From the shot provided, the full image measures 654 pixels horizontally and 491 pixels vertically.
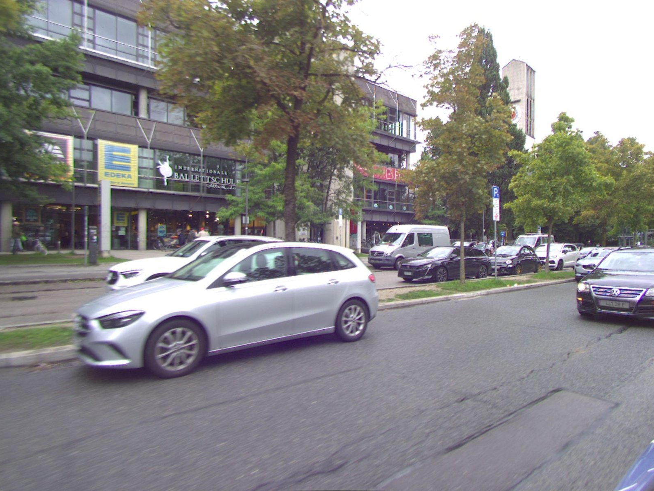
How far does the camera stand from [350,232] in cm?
3350

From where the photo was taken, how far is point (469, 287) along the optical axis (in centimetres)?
1278

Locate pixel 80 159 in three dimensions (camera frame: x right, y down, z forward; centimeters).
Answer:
(-1628, -548, 2729)

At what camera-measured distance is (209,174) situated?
39265mm

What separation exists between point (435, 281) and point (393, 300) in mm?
5913

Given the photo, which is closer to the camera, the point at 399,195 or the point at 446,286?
the point at 446,286

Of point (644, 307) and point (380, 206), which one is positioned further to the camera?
point (380, 206)

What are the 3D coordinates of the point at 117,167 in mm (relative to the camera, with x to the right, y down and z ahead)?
(-14432, -5167, 28339)

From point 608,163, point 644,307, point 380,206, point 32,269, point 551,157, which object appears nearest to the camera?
point 644,307

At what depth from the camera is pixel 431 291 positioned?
1173 centimetres

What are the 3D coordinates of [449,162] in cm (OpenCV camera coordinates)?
(369, -241, 1204)

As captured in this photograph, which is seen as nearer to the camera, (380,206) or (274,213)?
(274,213)

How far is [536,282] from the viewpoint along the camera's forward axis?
15290 millimetres

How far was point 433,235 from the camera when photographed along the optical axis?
79.5 ft

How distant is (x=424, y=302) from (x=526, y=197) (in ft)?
31.5

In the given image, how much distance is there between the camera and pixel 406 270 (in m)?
15.4

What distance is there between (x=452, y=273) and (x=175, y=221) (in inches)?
1332

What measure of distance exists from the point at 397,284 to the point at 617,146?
15.4 m

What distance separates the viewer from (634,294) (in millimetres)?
7407

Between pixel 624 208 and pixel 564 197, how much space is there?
8.53m

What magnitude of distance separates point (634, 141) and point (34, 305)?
87.3 feet

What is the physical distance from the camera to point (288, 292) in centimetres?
567

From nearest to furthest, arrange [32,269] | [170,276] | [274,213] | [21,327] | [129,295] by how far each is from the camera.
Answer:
[129,295]
[170,276]
[21,327]
[32,269]
[274,213]
